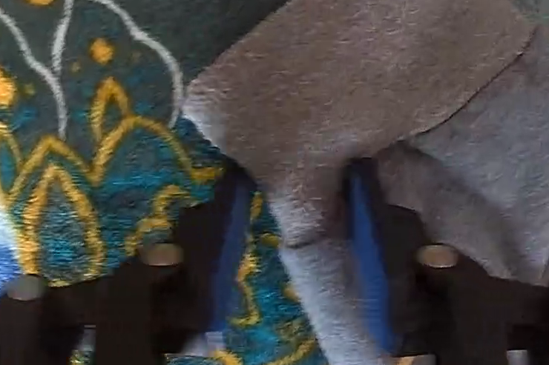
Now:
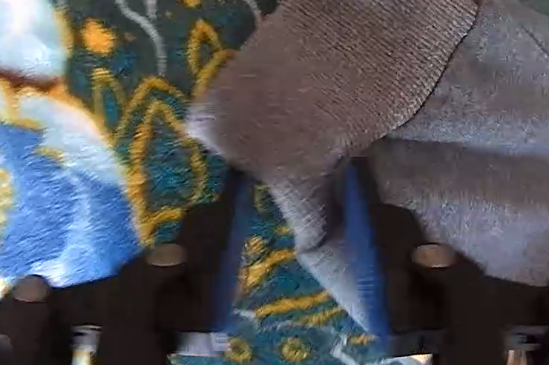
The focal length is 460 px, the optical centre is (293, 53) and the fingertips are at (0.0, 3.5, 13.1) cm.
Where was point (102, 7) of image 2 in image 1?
[5, 52]
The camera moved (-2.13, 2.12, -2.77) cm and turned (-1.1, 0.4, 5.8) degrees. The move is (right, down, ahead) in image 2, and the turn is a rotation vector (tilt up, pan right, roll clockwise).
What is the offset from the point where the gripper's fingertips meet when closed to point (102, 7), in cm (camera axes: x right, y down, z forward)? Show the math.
Same point in image 1: (5, 52)
Lens distortion: too large to triangulate
Estimated depth ≈ 14.3 cm
Right of the camera ≈ -6.3 cm
Down from the camera ≈ -1.5 cm
From the fingertips = (right, down, depth) − fingertips = (-6.3, -1.5, 14.3) − (0.0, 3.5, 13.1) = (-6.3, -5.0, 1.2) cm
Would the fingertips close on that exact spot? no
